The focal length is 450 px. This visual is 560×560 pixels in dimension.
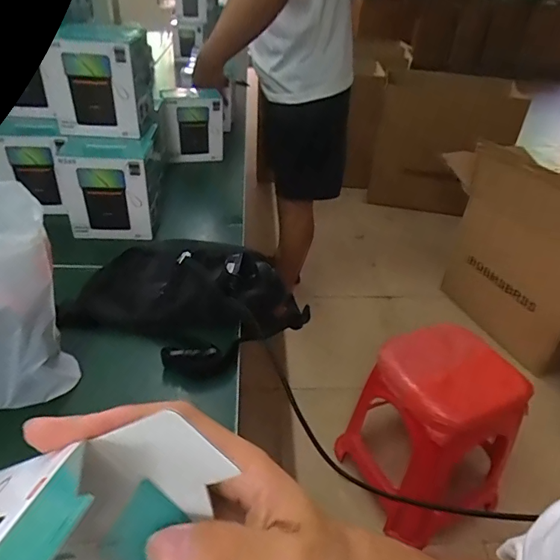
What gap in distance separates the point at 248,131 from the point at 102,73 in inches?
77.62

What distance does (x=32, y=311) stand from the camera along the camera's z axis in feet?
1.425

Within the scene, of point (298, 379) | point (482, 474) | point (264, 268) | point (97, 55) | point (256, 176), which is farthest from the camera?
point (256, 176)

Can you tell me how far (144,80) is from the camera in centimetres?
81.4

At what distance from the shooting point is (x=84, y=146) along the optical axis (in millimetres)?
751

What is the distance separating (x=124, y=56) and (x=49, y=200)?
288 millimetres

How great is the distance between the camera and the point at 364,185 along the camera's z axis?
2.609m

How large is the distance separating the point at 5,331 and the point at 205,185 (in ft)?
2.237

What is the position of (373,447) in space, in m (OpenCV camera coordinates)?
(0.286, 0.513, 1.372)

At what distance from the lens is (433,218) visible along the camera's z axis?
243.5cm

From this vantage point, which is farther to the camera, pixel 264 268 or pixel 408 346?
pixel 408 346

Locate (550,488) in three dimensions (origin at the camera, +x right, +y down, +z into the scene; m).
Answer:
(0.882, 0.680, 1.463)

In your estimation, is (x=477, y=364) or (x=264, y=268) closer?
(x=264, y=268)

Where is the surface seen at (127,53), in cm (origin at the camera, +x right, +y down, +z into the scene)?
(-23.0, -34.3, 68.0)

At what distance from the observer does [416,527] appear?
1059mm

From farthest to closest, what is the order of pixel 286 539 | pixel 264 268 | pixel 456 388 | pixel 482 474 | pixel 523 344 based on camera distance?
1. pixel 523 344
2. pixel 482 474
3. pixel 456 388
4. pixel 264 268
5. pixel 286 539

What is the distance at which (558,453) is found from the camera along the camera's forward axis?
1.479m

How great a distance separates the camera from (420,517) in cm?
105.6

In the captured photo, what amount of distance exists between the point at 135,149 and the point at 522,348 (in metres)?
1.764

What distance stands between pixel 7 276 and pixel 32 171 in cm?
43.7

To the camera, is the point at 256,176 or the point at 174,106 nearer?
the point at 174,106

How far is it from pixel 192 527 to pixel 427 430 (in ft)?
2.722

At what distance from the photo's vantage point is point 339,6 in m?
1.171
